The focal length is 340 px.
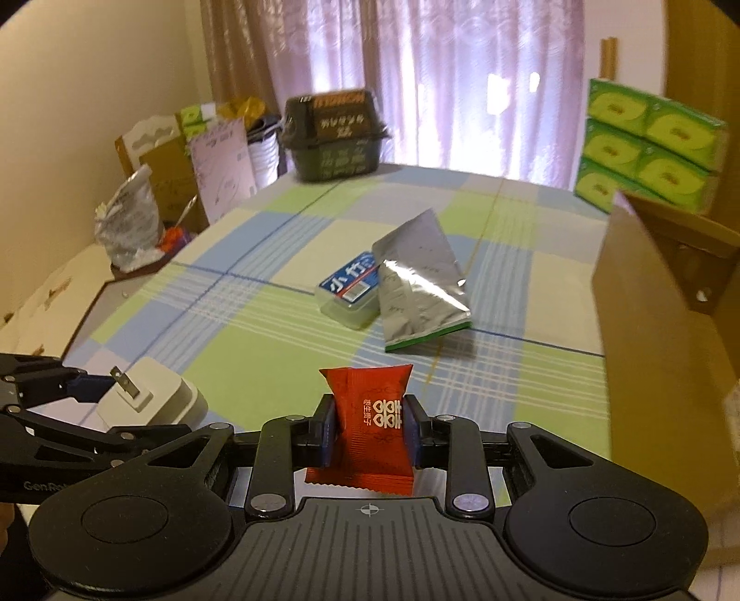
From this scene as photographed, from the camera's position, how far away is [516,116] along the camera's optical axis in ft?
3.837

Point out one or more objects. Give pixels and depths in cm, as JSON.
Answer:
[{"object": "open brown cardboard box", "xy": [656, 296], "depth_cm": 18.0}, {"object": "red foil candy sachet", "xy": [370, 416], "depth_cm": 13.4}, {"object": "checked tablecloth", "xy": [287, 364], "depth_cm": 30.5}]

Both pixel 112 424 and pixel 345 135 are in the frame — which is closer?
pixel 112 424

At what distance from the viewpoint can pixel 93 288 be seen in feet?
3.031

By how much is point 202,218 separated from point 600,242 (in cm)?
119.0

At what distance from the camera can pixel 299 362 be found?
30.7cm

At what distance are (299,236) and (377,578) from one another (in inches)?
18.81

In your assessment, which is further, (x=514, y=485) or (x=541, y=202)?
(x=541, y=202)

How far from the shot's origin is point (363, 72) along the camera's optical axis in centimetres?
121.4

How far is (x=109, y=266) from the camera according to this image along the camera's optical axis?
101.4 centimetres

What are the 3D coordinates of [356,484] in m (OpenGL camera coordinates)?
(-0.005, -0.065, -0.126)

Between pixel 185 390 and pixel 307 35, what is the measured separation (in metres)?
1.661

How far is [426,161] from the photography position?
147.8 centimetres

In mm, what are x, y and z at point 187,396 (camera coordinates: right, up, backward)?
(-104, -44, -177)

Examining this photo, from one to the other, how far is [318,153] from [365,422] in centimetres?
57.1

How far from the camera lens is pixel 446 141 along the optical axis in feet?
4.545

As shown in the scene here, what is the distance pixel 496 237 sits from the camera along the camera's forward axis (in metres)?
0.449

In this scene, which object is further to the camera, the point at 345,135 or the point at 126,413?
the point at 345,135
